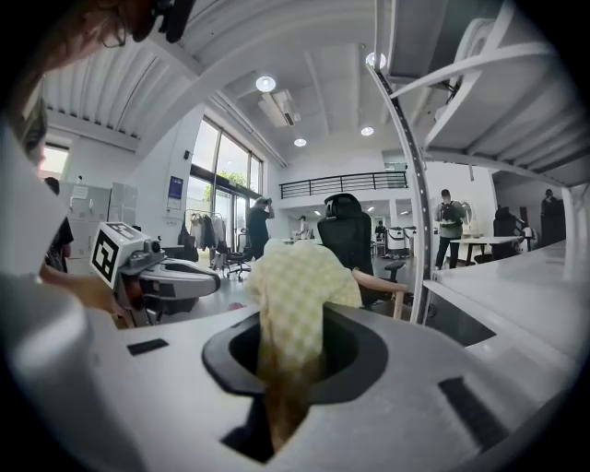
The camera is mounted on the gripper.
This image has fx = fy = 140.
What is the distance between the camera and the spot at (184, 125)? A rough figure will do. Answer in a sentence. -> The z-distance from the camera to the spot at (184, 125) is 87 in.
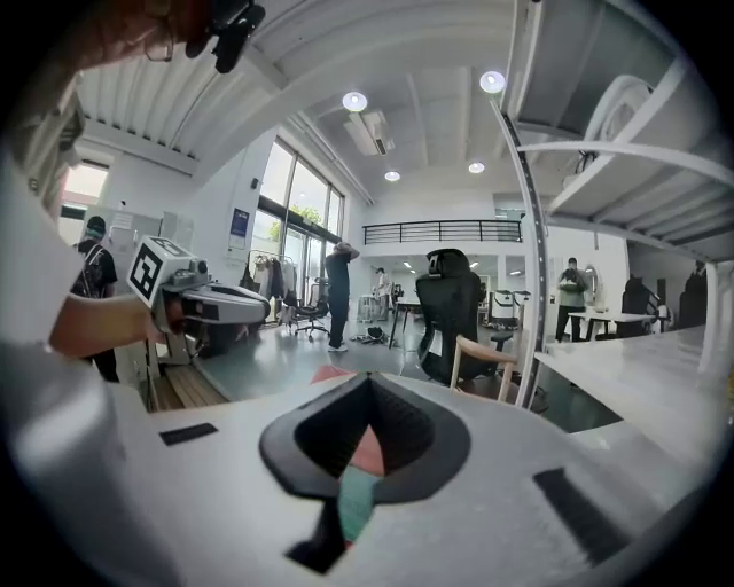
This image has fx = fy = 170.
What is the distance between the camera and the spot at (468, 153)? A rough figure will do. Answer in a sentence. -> The z-distance from the camera to the spot at (468, 153) is 188 in.
